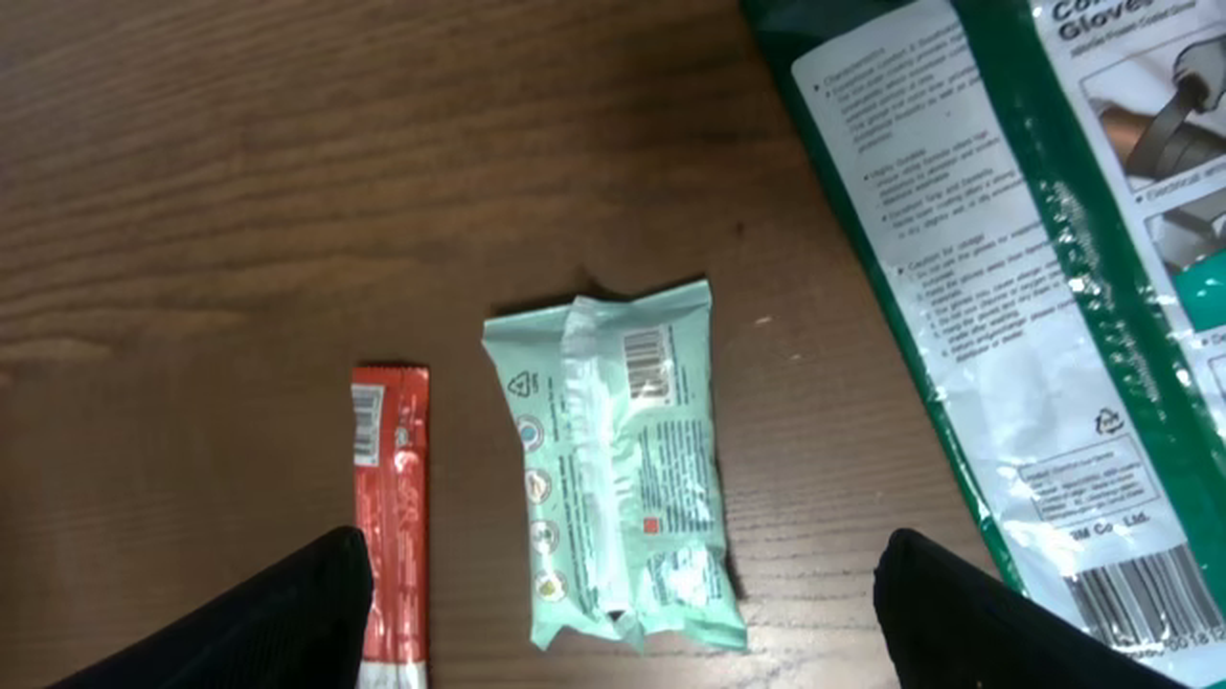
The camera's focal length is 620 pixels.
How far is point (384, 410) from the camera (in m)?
0.25
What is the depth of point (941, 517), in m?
0.22
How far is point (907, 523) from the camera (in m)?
0.23
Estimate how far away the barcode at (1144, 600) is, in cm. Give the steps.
Physical span ≈ 2.7 cm
Edges: (1134, 560), (1155, 643)
Span in pixels = sqrt((1155 - 1134)^2 + (643 - 560)^2) = 86 px
Depth = focal length * physical span / span in pixels = 620 * 2.7 / 86 = 19.5 cm
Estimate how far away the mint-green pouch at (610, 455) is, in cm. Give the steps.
Physical span ≈ 12.8 cm
Edges: (594, 301), (631, 641)
Span in pixels = sqrt((631 - 594)^2 + (641 - 301)^2) = 342 px
Depth = focal length * physical span / span in pixels = 620 * 12.8 / 342 = 23.2 cm
